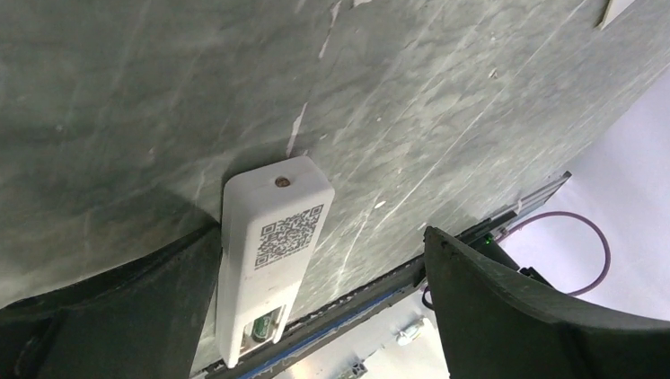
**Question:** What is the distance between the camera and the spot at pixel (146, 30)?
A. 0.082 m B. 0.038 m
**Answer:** A

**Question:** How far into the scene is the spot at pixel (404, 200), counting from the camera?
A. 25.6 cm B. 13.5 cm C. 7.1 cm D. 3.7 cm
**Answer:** A

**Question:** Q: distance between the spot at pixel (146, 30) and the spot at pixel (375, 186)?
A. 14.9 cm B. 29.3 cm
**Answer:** A

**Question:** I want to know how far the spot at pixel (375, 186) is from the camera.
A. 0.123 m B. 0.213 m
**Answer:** B

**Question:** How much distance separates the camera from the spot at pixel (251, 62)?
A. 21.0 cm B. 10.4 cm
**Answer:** B

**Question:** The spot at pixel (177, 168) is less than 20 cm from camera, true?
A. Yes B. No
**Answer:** A

